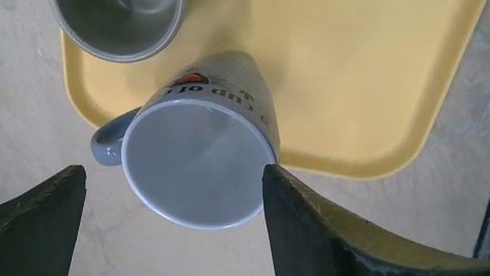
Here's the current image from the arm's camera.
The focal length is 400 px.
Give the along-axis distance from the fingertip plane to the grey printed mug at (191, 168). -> approximately 2.3 cm
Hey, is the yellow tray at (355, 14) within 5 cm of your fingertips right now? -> nope
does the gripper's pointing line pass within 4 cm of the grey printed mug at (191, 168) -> yep
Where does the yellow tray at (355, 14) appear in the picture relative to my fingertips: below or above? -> above
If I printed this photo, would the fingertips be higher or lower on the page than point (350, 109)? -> lower
